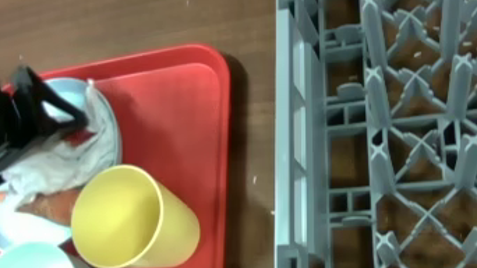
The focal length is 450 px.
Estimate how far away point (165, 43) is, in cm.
46.2
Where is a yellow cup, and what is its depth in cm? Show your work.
Position in the image: (134, 225)
Opposite edges: (71, 218), (194, 214)
Size in the image = sqrt((194 - 71)**2 + (218 - 214)**2) = 123 px
True size ~ 9.2 cm
Depth = focal length * true size / size in the image = 450 * 9.2 / 123 = 33.7 cm
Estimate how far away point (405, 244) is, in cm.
32.6
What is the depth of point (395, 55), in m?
0.368
